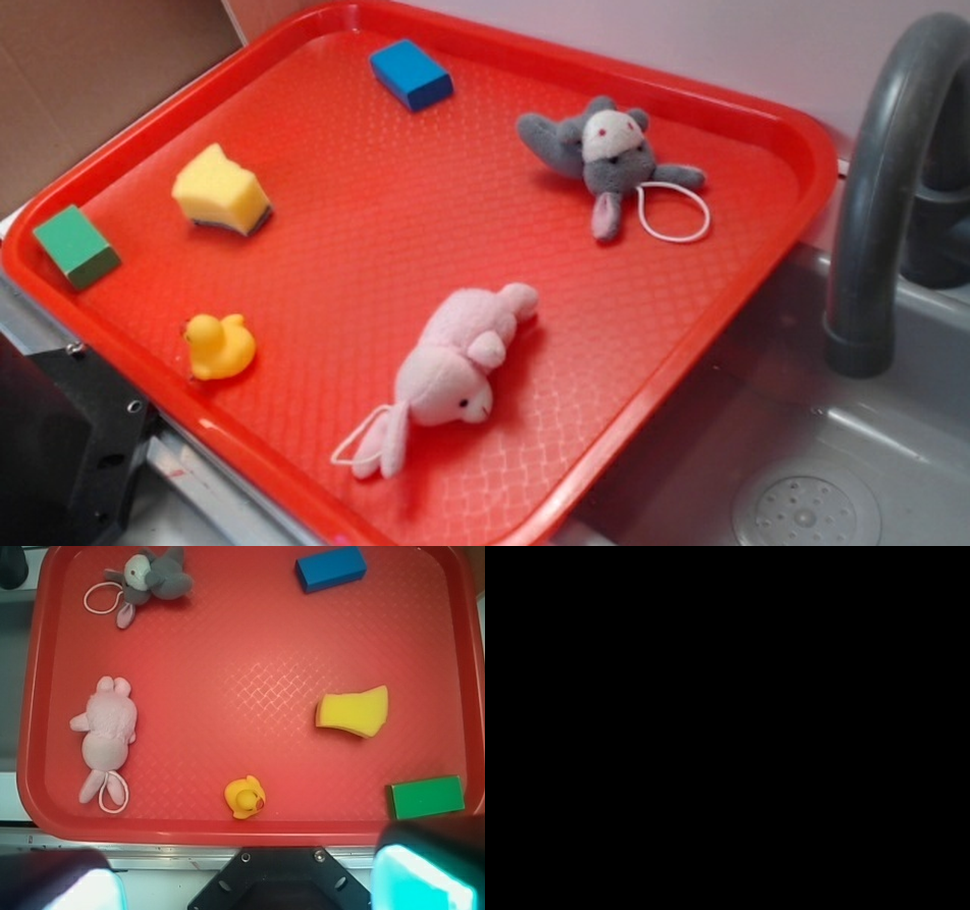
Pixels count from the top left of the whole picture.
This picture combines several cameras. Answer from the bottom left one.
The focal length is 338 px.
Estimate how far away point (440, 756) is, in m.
0.297
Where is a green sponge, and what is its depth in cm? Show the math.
Location: (426, 797)
Edges: (387, 803), (462, 792)
Size in the image = √((462 − 387)² + (803 − 792)²) = 76 px
Real size ≈ 6.7 cm
Distance = focal length × real size / size in the image = 338 × 6.7 / 76 = 29.8 cm
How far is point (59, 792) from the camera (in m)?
0.280
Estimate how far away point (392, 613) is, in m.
0.307
